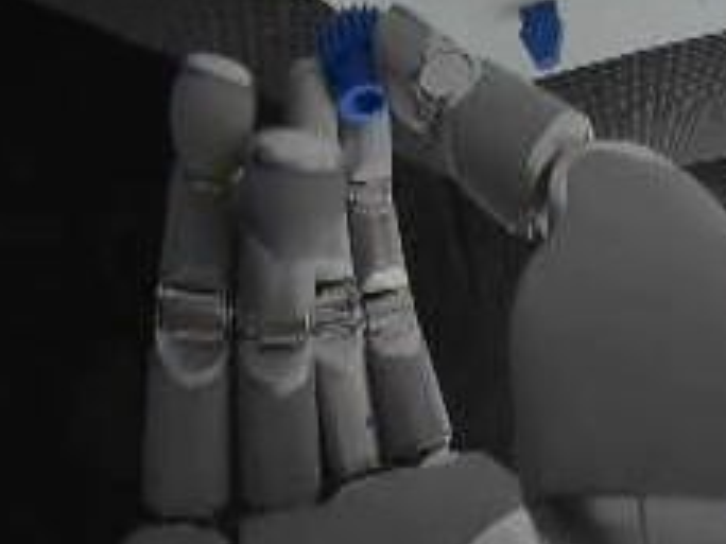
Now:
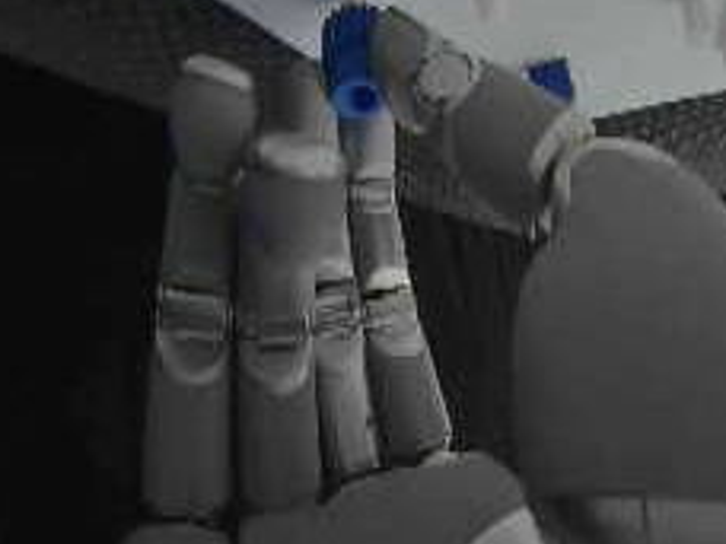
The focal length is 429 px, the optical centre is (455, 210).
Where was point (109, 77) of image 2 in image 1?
[134, 24]
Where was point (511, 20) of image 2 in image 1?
out of view
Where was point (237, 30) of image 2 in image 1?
out of view
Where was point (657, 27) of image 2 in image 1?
out of view
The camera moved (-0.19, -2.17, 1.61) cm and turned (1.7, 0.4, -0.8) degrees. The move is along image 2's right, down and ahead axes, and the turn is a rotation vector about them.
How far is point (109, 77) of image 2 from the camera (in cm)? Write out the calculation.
In image 1: (134, 24)
Lens distortion: too large to triangulate
Depth ≈ 14.9 cm
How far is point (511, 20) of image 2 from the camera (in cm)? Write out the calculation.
In image 1: out of view, so can't triangulate
Depth ≈ 14.9 cm
